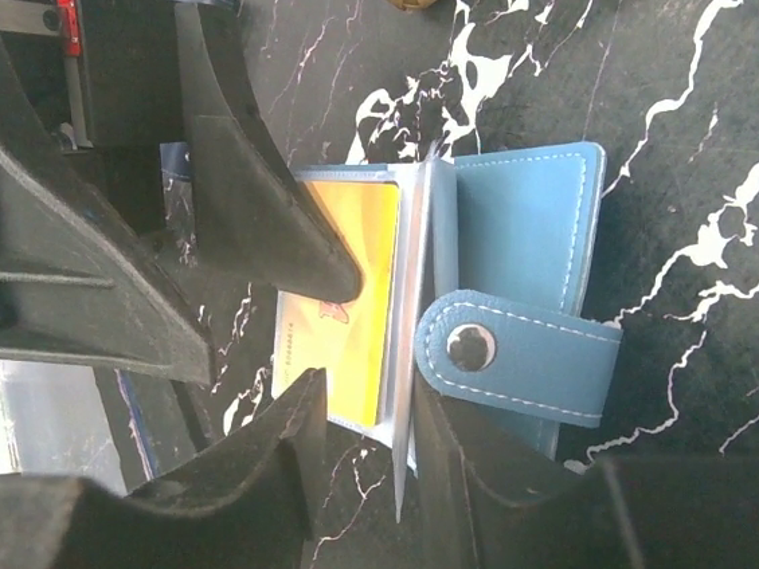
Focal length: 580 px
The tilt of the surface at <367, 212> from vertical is 81°.
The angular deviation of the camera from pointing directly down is 49°.
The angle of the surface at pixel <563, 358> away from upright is 28°.
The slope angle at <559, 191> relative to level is 7°.
